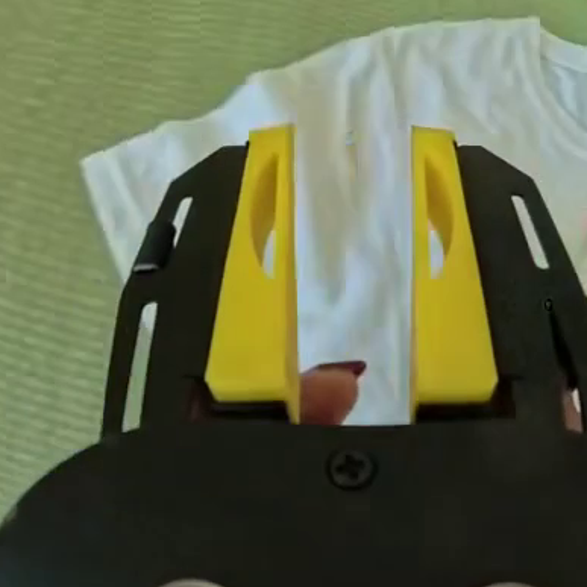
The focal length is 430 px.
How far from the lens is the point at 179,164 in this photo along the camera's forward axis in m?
0.283

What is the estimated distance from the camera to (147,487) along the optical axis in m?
0.058

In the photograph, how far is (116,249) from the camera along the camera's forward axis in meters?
0.280

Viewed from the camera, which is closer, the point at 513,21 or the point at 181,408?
the point at 181,408

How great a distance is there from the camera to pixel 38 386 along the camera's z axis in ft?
0.881

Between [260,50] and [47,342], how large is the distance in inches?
10.71

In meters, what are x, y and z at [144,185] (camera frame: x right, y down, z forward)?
(-0.104, -0.069, 0.281)

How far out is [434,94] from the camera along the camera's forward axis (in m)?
0.329

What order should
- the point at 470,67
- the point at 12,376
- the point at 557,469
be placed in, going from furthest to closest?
the point at 470,67 → the point at 12,376 → the point at 557,469

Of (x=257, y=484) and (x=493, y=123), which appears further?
(x=493, y=123)

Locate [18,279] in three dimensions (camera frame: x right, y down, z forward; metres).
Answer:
(-0.189, 0.004, 0.268)

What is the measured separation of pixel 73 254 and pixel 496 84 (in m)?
0.396

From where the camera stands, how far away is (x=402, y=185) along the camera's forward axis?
318 millimetres

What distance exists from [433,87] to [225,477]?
1.190 feet

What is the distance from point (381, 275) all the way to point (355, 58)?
18.2cm

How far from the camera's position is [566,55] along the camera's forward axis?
1.211 feet

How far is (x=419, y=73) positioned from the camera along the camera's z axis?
32.6 cm

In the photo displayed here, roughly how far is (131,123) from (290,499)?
0.298 m

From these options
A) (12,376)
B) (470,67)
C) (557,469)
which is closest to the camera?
(557,469)

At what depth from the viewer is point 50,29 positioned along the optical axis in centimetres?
27.3

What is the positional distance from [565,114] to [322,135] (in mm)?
280

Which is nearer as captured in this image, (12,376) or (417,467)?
(417,467)

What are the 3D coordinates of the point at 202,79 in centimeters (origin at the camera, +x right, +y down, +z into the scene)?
(-7.5, -15.9, 29.7)
